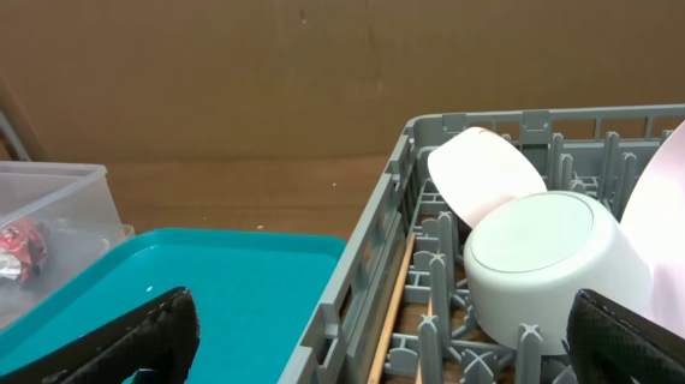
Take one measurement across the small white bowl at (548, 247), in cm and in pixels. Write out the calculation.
Physical span ≈ 9.9 cm
Opposite edges: (476, 310), (620, 232)
Span in pixels = √((620 - 476)² + (310 - 232)²) = 164 px
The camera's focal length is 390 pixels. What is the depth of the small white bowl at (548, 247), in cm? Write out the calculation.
Depth = focal length · physical span / span in pixels = 390 · 9.9 / 164 = 23.5 cm
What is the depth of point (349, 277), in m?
0.241
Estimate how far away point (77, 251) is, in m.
0.424
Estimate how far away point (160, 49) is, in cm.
64.9
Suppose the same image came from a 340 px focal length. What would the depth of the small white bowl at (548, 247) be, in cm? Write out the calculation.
Depth = focal length · physical span / span in pixels = 340 · 9.9 / 164 = 20.5 cm
